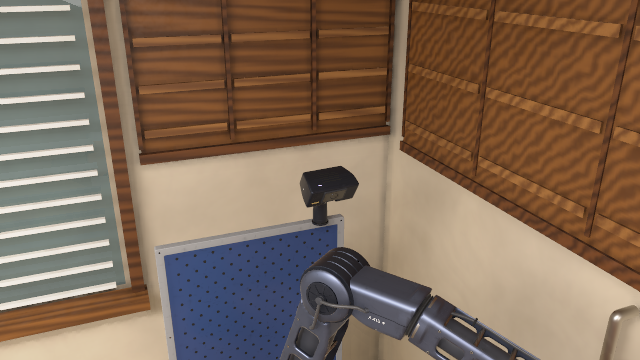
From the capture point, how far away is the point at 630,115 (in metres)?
1.24

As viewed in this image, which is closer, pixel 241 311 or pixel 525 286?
pixel 241 311

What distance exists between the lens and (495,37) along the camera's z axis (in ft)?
5.34

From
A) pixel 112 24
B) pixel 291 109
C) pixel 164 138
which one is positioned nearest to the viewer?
pixel 112 24

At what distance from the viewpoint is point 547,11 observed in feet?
4.68

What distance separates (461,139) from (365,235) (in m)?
0.93

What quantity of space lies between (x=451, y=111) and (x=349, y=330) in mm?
1430

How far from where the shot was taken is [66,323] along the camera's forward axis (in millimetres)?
2070

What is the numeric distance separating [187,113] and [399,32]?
95.1 centimetres

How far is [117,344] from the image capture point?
2.35 meters

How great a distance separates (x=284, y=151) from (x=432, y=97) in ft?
2.26

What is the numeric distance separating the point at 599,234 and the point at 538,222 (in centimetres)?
20.1

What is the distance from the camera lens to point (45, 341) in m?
2.22

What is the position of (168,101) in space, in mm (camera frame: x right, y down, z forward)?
(-585, -303, 2066)

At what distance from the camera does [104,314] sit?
6.941 feet

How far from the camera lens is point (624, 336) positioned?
4.677 feet

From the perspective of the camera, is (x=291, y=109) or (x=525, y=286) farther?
(x=291, y=109)

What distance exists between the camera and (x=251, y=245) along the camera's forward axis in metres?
1.55

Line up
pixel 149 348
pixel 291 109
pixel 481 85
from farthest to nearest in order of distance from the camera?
pixel 149 348 > pixel 291 109 > pixel 481 85

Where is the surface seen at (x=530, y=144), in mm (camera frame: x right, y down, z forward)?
(611, -103, 1553)

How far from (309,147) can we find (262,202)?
321 mm

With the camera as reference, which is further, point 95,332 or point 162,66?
point 95,332

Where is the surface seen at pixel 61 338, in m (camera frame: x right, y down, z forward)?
(-1.083, 0.664, 2.243)
